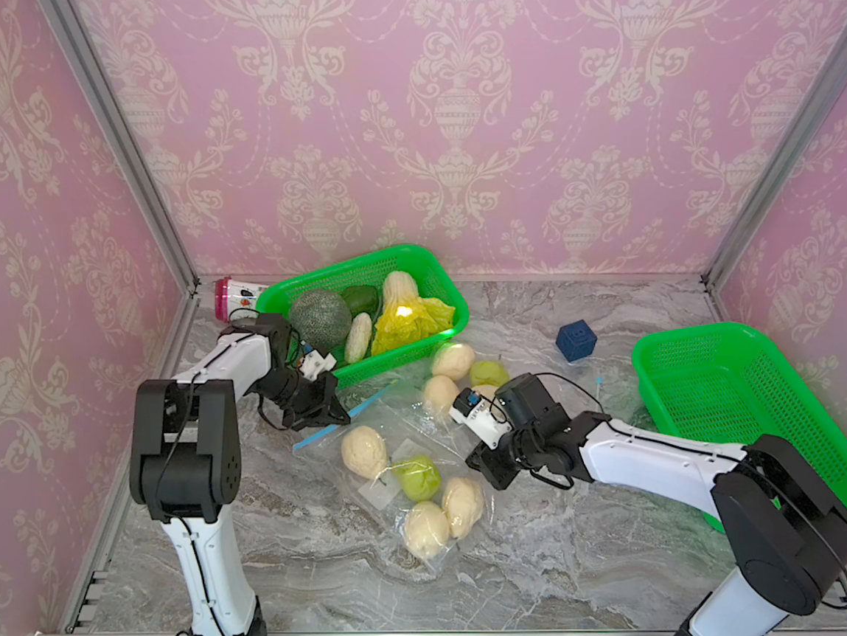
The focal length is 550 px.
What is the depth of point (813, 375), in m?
0.961
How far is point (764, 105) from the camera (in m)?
0.941
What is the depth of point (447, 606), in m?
0.805
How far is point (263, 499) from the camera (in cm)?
91.1
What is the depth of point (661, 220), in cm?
114.0
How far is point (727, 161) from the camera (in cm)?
103.4
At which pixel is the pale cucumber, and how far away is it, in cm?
(359, 336), 107.2 cm
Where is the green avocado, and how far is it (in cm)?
(367, 299), 111.6 cm
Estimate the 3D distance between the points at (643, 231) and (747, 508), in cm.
81.3
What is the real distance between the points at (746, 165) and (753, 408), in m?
0.456
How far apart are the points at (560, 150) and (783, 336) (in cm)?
54.2
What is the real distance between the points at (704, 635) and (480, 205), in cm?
79.6
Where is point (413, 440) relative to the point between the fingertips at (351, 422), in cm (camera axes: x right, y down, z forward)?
10.8, 2.8, -1.7
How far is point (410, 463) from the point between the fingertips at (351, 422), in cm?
13.8
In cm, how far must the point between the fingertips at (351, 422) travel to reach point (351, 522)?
16.3
